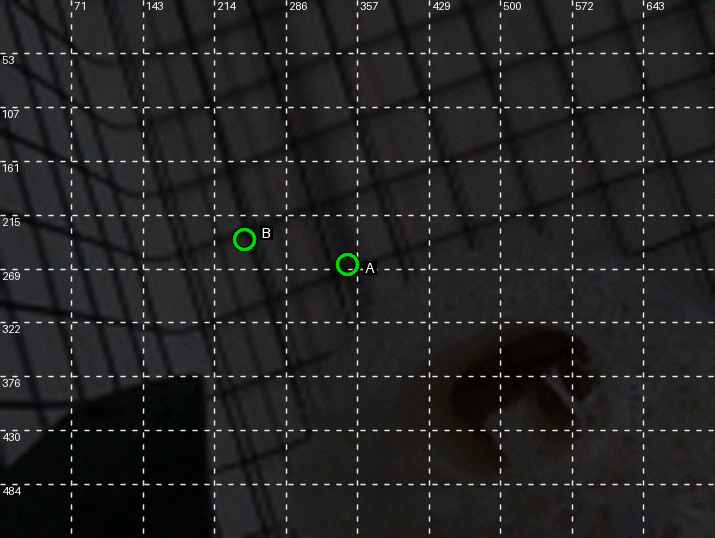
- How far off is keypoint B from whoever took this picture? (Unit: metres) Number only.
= 0.204
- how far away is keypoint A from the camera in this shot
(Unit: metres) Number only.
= 0.199
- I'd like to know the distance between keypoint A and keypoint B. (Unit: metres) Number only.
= 0.020
